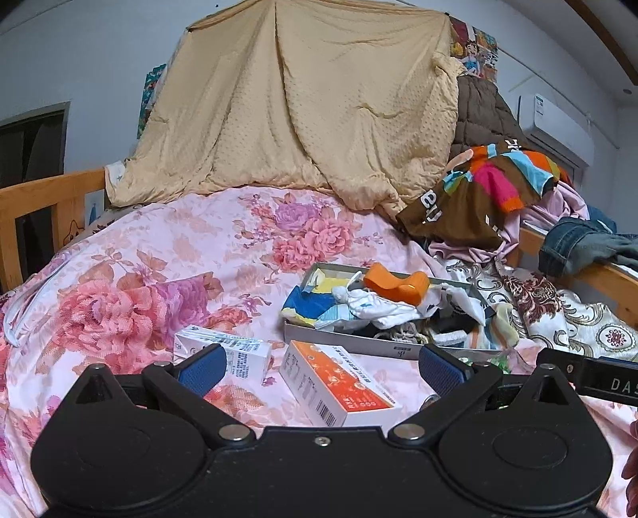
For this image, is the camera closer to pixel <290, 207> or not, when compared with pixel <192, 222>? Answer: No.
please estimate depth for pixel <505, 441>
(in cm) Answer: 4.9 cm.
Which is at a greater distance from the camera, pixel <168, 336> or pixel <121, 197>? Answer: Pixel <121, 197>.
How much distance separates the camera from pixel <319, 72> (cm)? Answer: 99.7 cm.
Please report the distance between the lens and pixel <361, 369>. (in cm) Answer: 32.1 cm.
